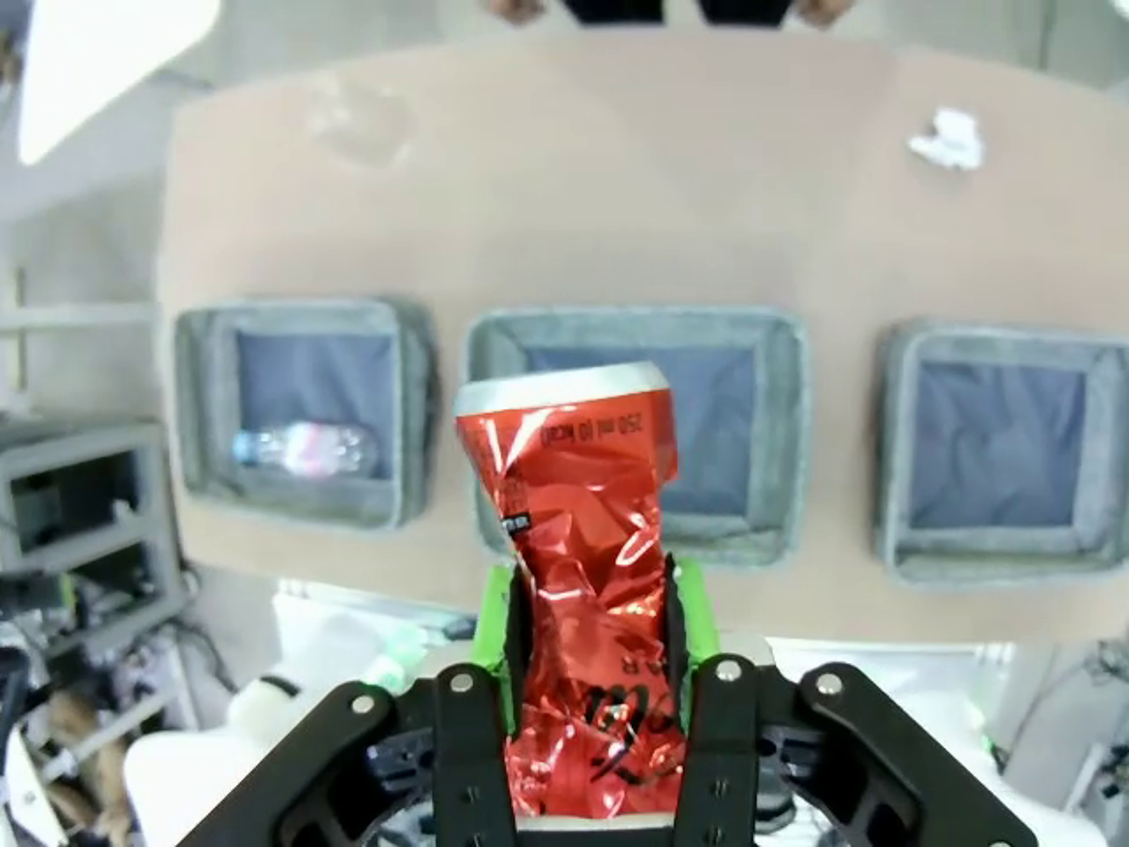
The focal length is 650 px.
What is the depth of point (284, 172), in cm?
63.6
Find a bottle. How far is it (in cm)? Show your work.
Pixel: (311, 450)
Opposite edges: (305, 422), (305, 477)
Size in pixels = 477 − 422 = 55 px
Actual size ≈ 5.6 cm
Depth = focal length × actual size / size in pixels = 650 × 5.6 / 55 = 66.2 cm
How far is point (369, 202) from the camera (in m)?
0.622
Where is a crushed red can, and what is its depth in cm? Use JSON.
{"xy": [570, 449], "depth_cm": 14.1}
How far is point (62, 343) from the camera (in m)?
1.923
